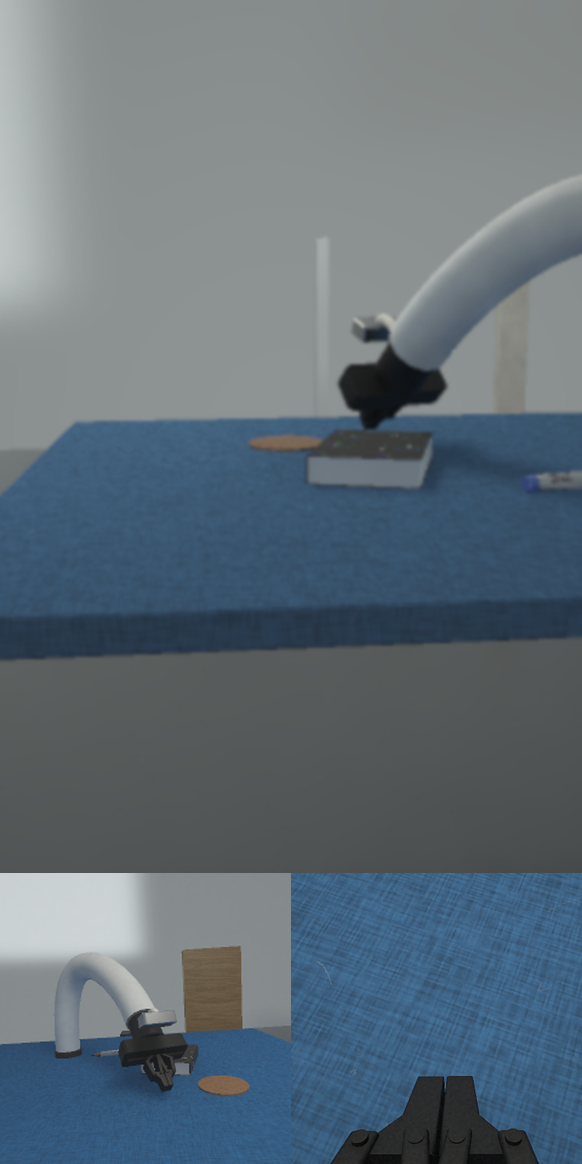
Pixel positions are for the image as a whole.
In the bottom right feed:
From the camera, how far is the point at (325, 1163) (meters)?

0.131

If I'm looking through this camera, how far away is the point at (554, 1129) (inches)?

4.9

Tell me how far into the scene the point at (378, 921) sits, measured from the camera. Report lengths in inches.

6.7

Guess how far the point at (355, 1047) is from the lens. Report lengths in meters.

0.147

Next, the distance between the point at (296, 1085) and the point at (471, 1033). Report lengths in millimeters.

81

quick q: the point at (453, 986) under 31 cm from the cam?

yes

